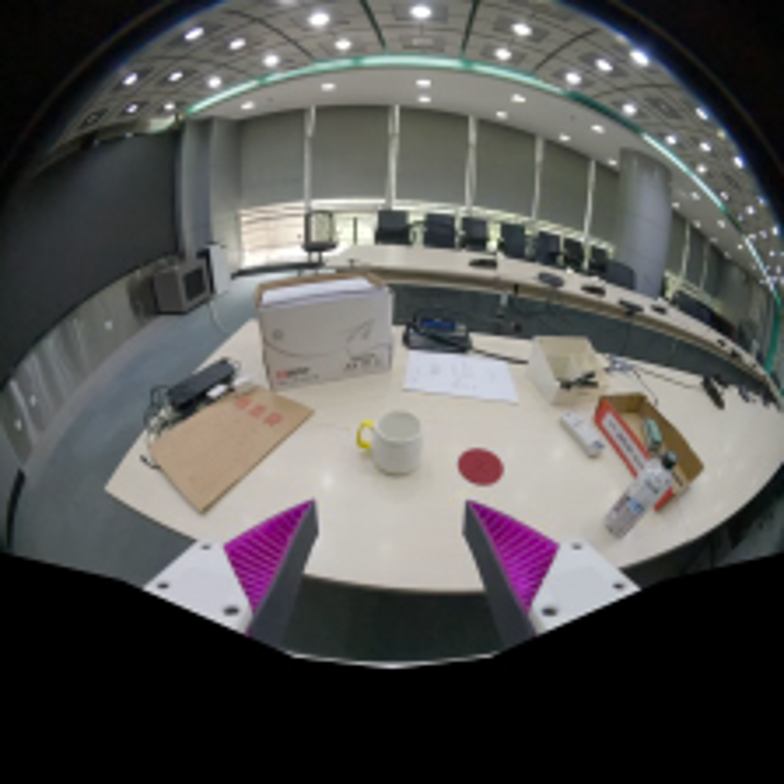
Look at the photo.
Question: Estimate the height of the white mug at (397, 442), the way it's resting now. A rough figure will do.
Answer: 9 centimeters

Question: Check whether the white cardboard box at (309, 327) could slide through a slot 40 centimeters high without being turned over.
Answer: yep

